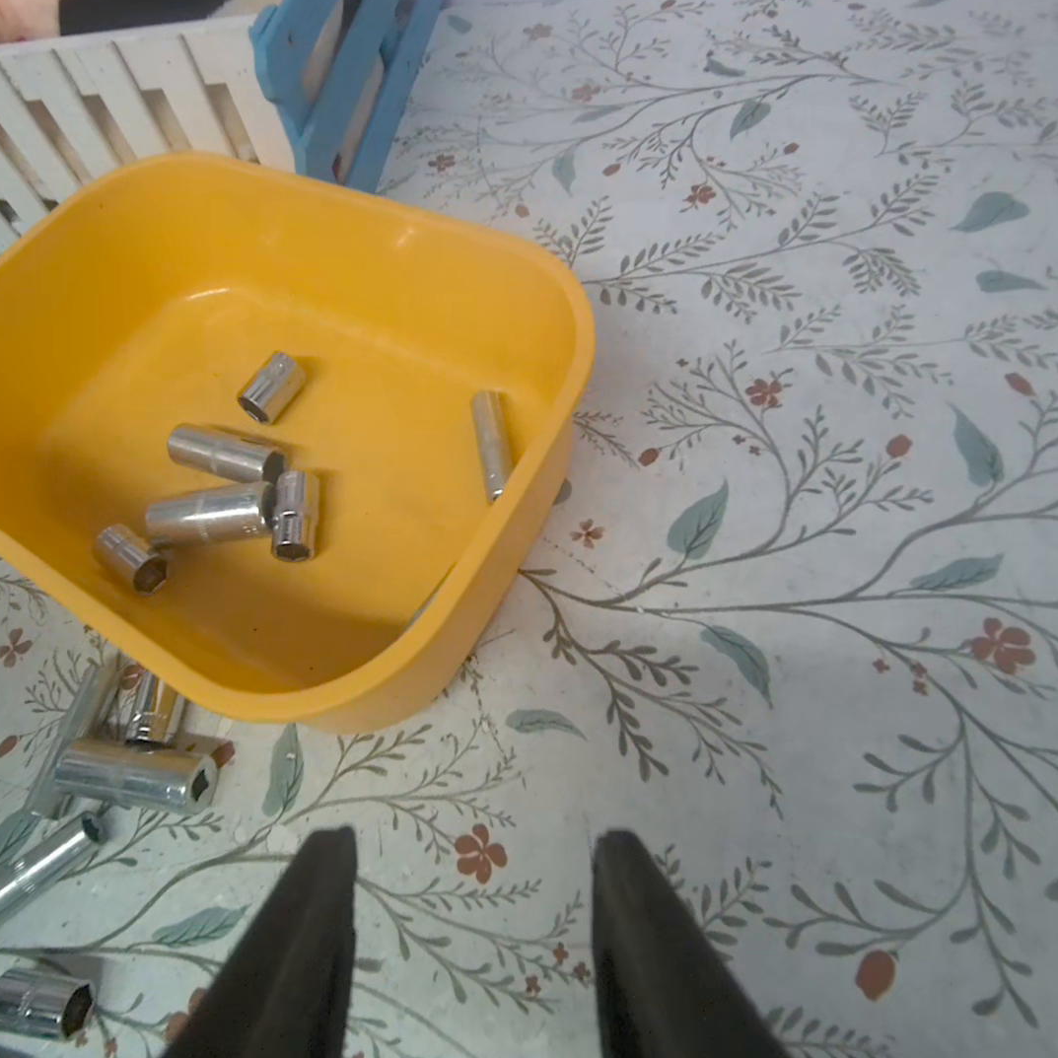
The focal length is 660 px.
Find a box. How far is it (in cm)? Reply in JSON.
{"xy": [248, 255], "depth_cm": 30.9}
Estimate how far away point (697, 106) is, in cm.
35.0
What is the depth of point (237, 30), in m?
0.261
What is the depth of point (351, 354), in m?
0.297
